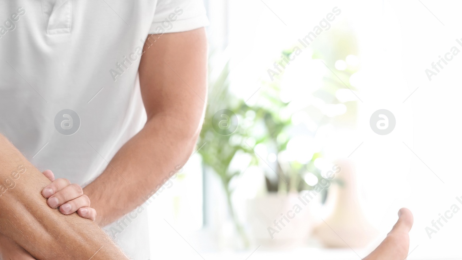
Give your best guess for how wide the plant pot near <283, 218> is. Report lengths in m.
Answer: 0.19 m or so.
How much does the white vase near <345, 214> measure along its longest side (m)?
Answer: I'd put the white vase near <345, 214> at 0.23 m.
